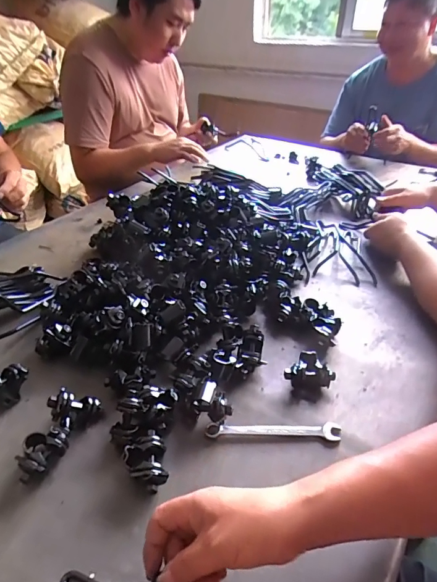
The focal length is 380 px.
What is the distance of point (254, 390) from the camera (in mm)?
540

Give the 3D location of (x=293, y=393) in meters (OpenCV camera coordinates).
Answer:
(0.104, 0.143, 0.533)

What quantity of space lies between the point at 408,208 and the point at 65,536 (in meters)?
0.866

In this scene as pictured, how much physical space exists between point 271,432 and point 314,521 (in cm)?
16.7

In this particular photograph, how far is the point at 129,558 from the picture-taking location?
371 mm

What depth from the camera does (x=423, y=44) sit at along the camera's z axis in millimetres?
1480

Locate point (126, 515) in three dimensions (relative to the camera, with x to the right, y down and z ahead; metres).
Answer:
(-0.098, 0.240, 0.403)

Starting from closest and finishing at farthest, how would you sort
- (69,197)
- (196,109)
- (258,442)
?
(258,442) < (69,197) < (196,109)

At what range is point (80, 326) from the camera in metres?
0.583

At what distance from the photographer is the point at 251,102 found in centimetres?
254.1

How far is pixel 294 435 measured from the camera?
0.475m

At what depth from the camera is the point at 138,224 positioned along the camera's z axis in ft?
2.254

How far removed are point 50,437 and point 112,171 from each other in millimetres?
907

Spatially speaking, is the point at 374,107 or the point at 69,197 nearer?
the point at 374,107

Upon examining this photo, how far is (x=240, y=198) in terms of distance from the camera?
805mm

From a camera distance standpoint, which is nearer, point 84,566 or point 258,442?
point 84,566

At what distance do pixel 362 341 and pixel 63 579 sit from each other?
49.9 centimetres

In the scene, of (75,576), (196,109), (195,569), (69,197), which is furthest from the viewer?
(196,109)

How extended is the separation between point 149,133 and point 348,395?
105.3cm

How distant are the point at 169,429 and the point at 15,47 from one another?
170.6cm

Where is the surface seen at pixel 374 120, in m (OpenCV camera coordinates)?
(0.502, -0.548, 1.243)

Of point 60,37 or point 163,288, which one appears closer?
point 163,288

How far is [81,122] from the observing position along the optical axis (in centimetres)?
109.1
